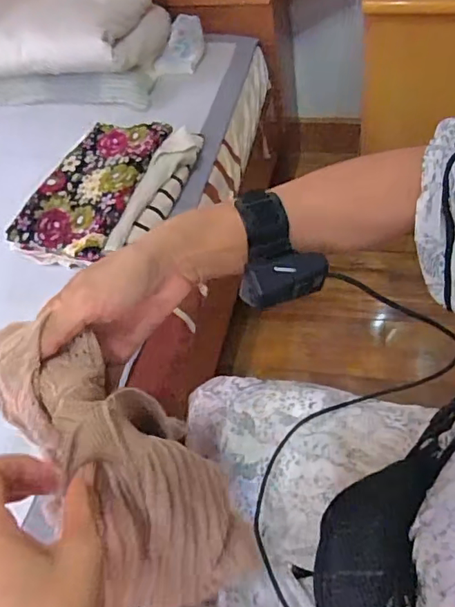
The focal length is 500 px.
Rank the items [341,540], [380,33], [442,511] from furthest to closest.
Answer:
1. [380,33]
2. [341,540]
3. [442,511]

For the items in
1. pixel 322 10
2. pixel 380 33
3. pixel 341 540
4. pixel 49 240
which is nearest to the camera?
pixel 341 540

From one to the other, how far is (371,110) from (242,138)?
0.30 meters

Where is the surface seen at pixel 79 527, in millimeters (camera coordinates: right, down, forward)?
(-81, 126, 309)

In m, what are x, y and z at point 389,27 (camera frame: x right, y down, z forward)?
(0.305, -0.522, 0.892)

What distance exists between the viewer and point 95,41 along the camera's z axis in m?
1.03

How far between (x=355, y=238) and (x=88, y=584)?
11.86 inches

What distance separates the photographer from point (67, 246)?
796 millimetres

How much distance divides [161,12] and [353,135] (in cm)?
75.7

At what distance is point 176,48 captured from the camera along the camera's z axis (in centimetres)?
115.2

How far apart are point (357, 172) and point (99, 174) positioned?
0.55 meters

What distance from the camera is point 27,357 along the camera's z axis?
0.33 m

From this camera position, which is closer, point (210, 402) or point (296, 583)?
point (296, 583)

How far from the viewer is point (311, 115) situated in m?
1.57

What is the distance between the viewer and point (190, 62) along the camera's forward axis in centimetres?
118.1

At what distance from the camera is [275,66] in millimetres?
1414

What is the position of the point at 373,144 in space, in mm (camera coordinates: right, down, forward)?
(358, -391, 1176)

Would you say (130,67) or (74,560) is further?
(130,67)

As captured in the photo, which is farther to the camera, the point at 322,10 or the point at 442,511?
the point at 322,10

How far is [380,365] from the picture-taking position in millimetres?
1221

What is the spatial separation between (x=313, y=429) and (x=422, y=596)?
0.27 meters

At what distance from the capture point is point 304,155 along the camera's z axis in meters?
1.71

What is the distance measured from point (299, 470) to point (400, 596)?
213 millimetres
